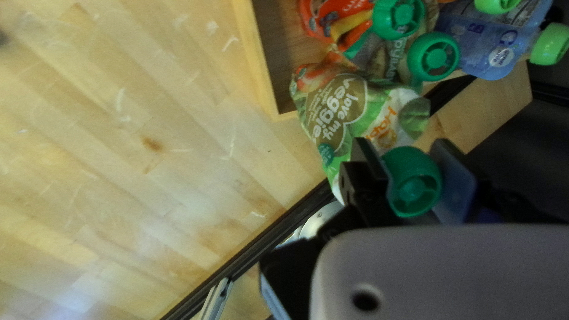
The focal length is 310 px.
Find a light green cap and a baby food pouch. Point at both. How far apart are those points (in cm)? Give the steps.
Light green cap: pixel (548, 44), depth ≈ 24.7 cm
Baby food pouch: pixel (337, 112), depth ≈ 20.0 cm
Gap across the image ≈ 18.7 cm
Depth gap = 24.7 - 20.0 = 4.7 cm
Total distance = √(gap across the image² + depth gap²) = √(18.7² + 4.7²) = 19.3 cm
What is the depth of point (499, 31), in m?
0.281
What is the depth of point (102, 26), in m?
0.279
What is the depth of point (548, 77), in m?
0.636
